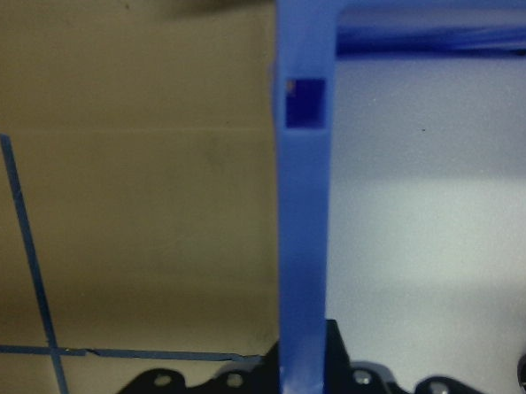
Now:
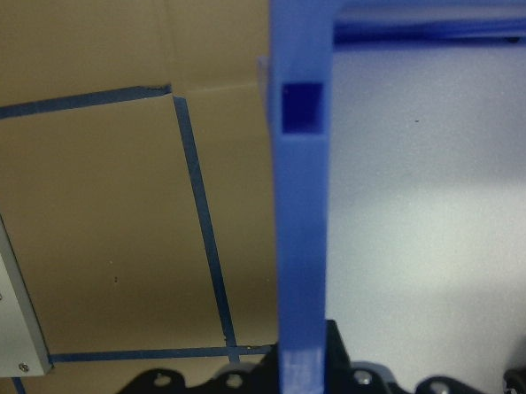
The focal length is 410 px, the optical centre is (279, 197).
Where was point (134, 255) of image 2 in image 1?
out of view
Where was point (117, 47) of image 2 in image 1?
out of view
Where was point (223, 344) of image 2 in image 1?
[45, 345]
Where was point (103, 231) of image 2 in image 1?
out of view
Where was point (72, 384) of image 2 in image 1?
out of view
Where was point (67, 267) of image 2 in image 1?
out of view
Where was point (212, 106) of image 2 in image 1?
[31, 145]
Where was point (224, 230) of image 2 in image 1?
[44, 249]
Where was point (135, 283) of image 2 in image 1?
out of view
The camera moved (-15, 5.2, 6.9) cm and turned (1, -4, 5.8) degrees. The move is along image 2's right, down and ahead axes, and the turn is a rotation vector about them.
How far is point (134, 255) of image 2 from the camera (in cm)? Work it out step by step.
In image 1: out of view, so can't triangulate
Estimated depth ≈ 36.5 cm
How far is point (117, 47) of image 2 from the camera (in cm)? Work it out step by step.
In image 1: out of view, so can't triangulate
Estimated depth ≈ 31.3 cm
